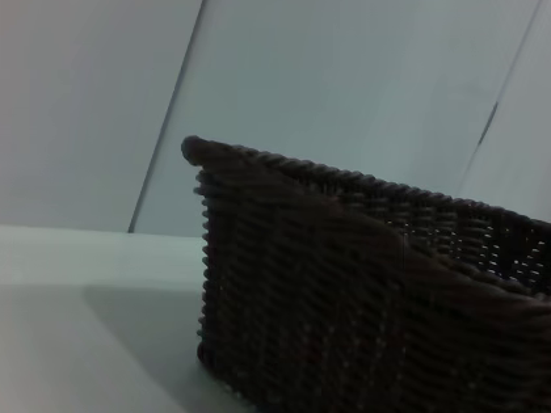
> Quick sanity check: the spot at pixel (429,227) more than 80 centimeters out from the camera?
No.
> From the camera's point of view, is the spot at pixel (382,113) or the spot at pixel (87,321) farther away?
spot at pixel (382,113)
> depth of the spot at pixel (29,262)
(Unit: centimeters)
48
